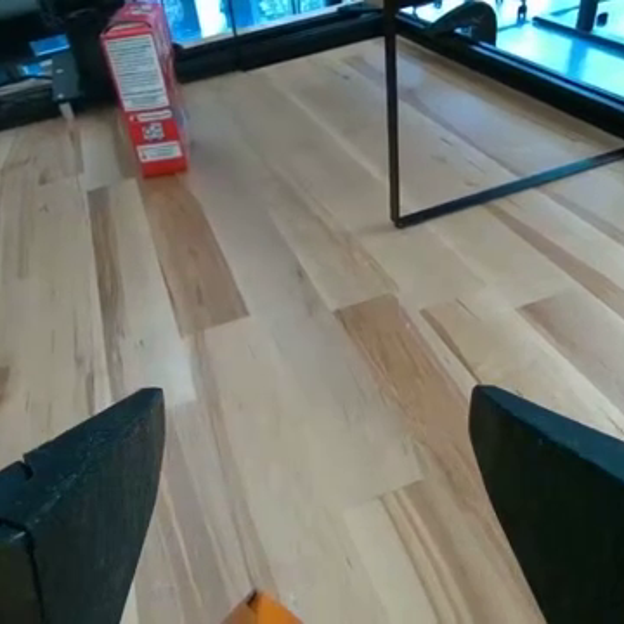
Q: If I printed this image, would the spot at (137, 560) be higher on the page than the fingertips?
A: No.
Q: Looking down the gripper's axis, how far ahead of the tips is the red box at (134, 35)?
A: About 37.2 cm.
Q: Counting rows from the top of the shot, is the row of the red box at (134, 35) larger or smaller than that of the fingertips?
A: Smaller.
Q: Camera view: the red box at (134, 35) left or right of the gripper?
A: Left.
